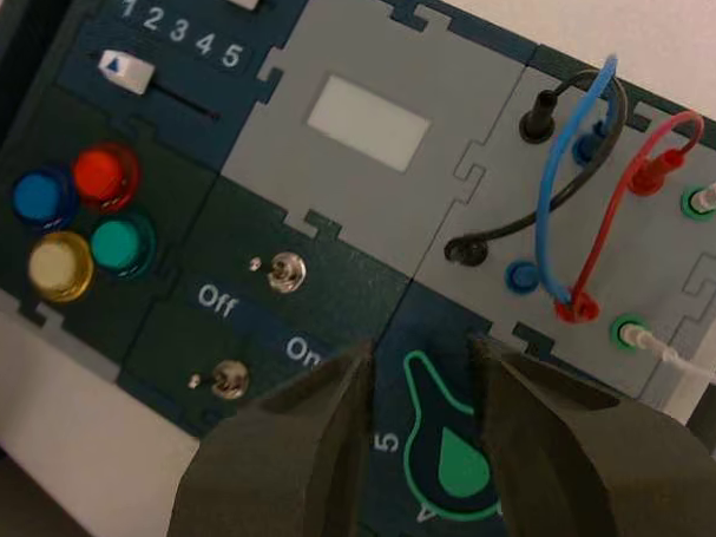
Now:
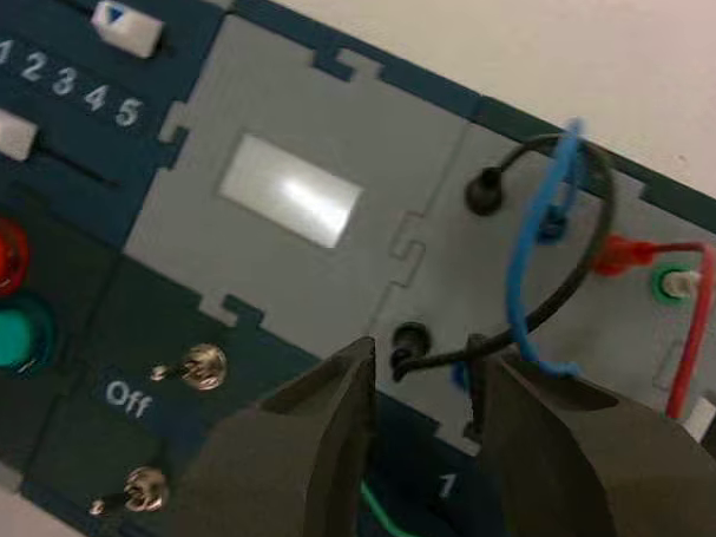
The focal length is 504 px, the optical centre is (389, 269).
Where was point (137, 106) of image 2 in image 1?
[240, 51]
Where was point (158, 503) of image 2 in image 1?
[238, 393]
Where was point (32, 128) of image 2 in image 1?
[150, 67]
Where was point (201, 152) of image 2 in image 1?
[292, 90]
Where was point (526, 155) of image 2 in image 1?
[568, 90]
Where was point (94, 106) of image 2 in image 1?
[204, 51]
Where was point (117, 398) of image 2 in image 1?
[207, 300]
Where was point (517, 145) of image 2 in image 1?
[561, 83]
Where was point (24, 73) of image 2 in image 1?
[145, 23]
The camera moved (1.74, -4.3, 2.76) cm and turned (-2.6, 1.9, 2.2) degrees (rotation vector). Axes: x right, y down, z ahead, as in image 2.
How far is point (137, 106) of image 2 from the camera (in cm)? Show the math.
Match in image 1: (240, 51)
Lens distortion: small
With the camera's turn undone = (240, 51) rotated by (2.6, -1.9, -2.2) degrees = (209, 27)
Parallax in y = 27 - 106 = -79 px
Pixels from centre = 27 - 269 = -242 px
Depth = (focal length * move down - pixels from centre * move ahead) / parallax = (504 * (-4.3) - (-242) * 2.76) / (-79) = (-2167.2 - (-667.92)) / (-79) = -1499.28 / (-79) = 19.0 cm
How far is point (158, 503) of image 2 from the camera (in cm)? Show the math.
Match in image 1: (238, 393)
Lens distortion: small
With the camera's turn undone = (238, 393) rotated by (2.6, -1.9, -2.2) degrees = (226, 376)
Parallax in y = 376 - 503 = -127 px
Pixels from centre = 376 - 269 = 107 px
Depth = (focal length * move down - pixels from centre * move ahead) / parallax = (504 * (-4.3) - 107 * 2.76) / (-127) = (-2167.2 - 295.32) / (-127) = -2462.52 / (-127) = 19.4 cm
